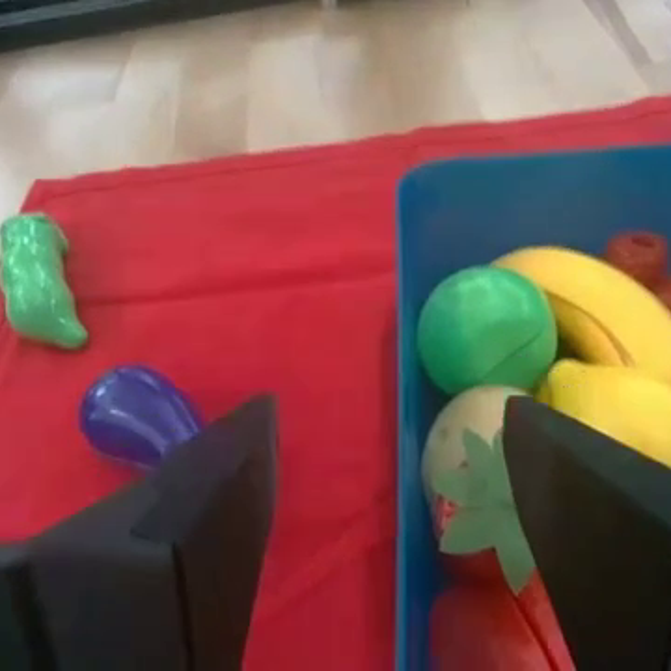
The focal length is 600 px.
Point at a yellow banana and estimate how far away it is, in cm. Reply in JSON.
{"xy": [619, 321], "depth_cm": 20.9}
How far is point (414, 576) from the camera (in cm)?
14.9
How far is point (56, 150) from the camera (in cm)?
38.4
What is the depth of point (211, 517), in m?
0.069
